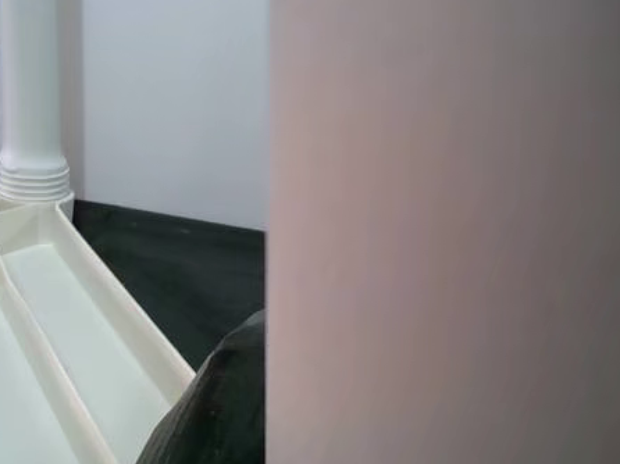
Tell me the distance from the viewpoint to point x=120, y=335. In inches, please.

12.4

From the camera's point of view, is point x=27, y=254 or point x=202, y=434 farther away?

point x=27, y=254

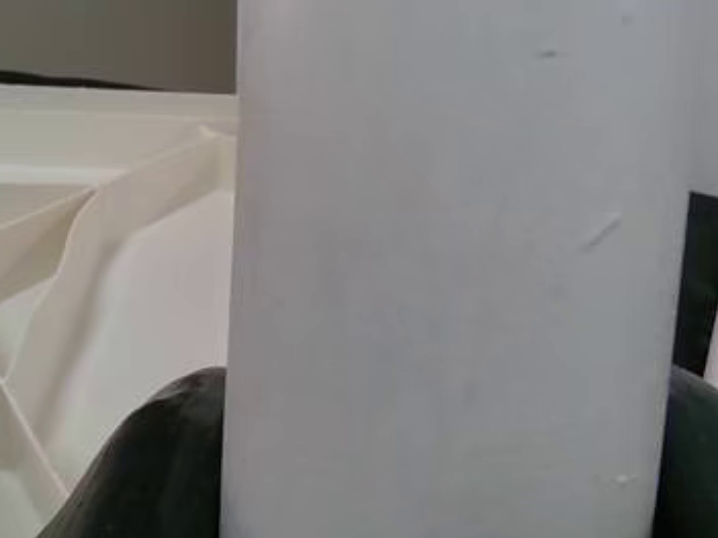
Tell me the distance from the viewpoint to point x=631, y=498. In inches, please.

2.5

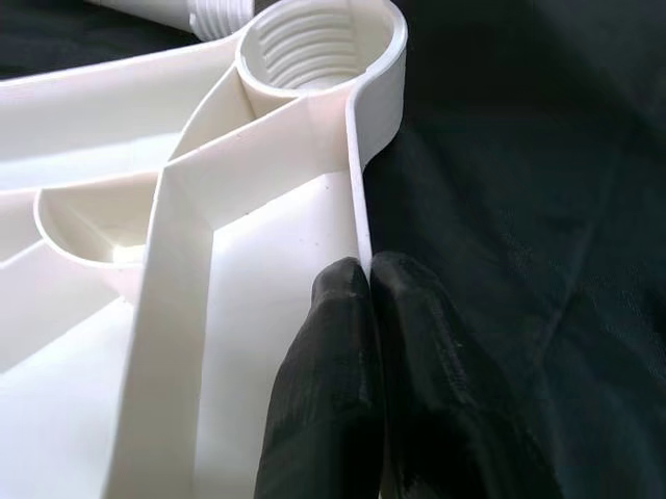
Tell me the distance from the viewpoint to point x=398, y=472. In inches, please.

2.6

